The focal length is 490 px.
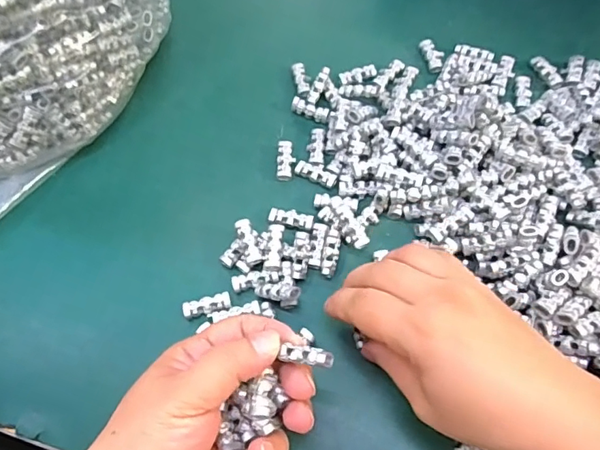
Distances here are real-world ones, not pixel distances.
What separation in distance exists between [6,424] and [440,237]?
0.282 metres

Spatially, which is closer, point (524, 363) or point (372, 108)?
point (524, 363)

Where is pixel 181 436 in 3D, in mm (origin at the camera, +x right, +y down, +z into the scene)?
(-51, 90, 208)

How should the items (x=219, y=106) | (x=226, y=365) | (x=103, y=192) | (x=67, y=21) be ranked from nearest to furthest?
(x=226, y=365)
(x=67, y=21)
(x=103, y=192)
(x=219, y=106)

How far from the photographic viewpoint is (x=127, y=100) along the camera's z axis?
385 millimetres

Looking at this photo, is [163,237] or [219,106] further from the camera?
[219,106]

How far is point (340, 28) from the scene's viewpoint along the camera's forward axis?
0.425 meters

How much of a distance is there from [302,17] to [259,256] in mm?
239

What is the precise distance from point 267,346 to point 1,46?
0.240 meters

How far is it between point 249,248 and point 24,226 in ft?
0.536

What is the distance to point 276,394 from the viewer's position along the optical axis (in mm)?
238

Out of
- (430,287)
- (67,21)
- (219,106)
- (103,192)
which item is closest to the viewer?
(430,287)

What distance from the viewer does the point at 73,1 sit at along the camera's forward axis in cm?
30.4

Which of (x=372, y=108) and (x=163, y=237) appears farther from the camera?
(x=372, y=108)

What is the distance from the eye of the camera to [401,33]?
415 millimetres

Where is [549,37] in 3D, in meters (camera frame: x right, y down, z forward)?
(0.200, -0.150, 0.409)

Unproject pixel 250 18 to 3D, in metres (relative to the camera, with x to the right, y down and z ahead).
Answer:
(-0.044, -0.182, 0.437)

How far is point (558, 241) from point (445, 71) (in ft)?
0.516

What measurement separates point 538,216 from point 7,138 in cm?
35.2

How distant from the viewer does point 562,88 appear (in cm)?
37.8

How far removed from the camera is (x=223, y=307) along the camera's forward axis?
0.999 ft

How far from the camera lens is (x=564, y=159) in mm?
339

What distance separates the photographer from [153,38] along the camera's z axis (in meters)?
0.384
